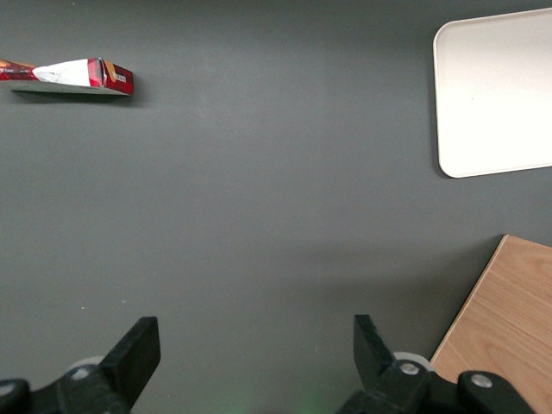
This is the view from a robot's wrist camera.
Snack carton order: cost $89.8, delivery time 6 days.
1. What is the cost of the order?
The order costs $89.8.
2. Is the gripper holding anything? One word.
No
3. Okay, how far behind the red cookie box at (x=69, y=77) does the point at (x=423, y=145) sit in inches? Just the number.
4.9
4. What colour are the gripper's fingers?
Mostly black
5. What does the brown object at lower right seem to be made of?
It seems to be made of wood or a wood-look board.
